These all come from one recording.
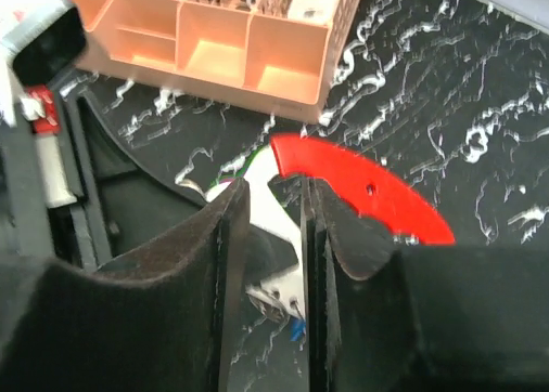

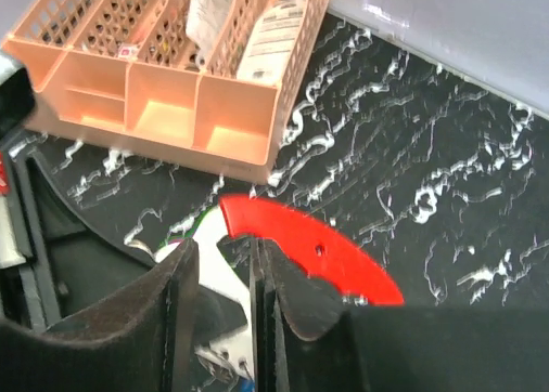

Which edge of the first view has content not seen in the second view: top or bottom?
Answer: bottom
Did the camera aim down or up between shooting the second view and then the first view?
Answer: down
